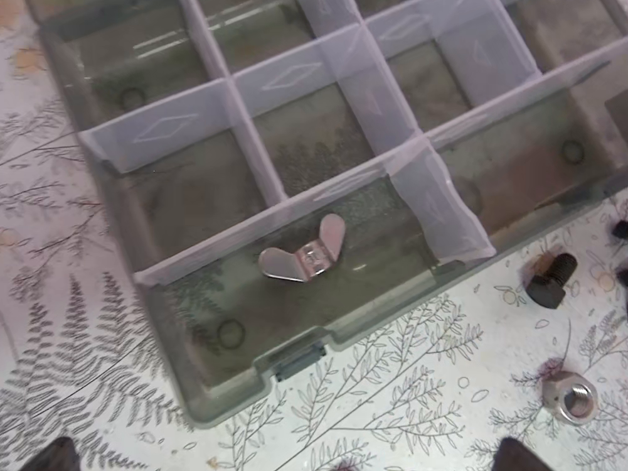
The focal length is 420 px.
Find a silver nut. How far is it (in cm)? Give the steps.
Pixel: (570, 395)
Edge pixels: (554, 415), (585, 379)
Span in pixels = sqrt((585 - 554)**2 + (415 - 379)**2) = 48 px
True span ~ 2.7 cm
Distance from the camera = focal length * true span / span in pixels = 420 * 2.7 / 48 = 23.6 cm
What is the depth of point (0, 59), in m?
0.26
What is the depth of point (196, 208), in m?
0.25
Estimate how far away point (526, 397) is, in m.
0.24
